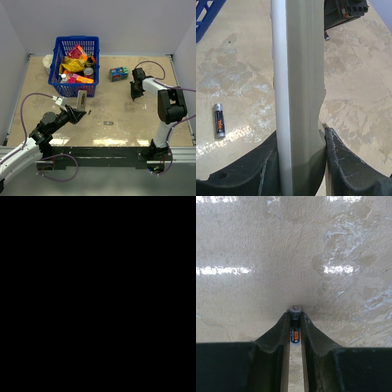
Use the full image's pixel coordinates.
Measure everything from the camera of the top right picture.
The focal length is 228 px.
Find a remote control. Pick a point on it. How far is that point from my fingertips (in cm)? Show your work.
Where the fingertips would meet: at (306, 131), depth ≈ 14.8 cm
Remote control: at (296, 57), depth ≈ 8.8 cm
Forward = object depth - fingertip depth = 8.8 - 14.8 = -6.0 cm
Right of the fingertips ≈ -0.1 cm
Down from the fingertips ≈ -3.9 cm
Distance = sqrt(forward^2 + right^2 + down^2) = sqrt((-6.0)^2 + (-0.1)^2 + (-3.9)^2) = 7.2 cm
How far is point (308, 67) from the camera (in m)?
0.091
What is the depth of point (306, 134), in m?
0.096
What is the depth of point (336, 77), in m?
0.453
